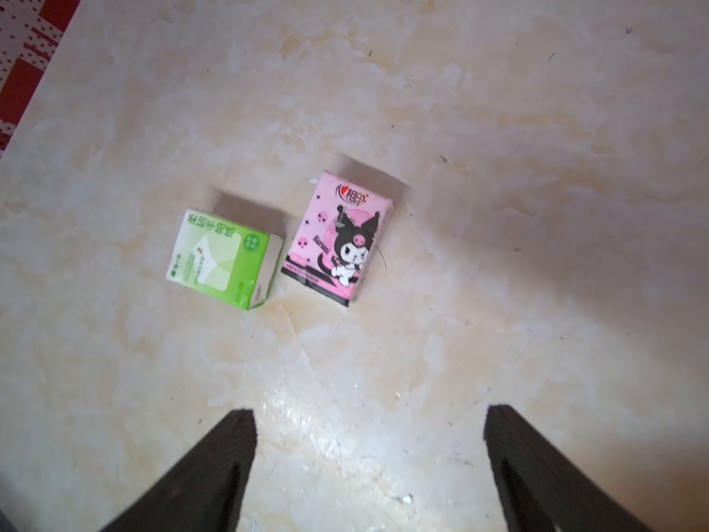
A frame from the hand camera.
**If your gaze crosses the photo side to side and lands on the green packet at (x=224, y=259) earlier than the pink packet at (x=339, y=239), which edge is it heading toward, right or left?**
right

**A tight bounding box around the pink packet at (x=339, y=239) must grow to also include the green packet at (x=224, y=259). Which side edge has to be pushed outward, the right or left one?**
left

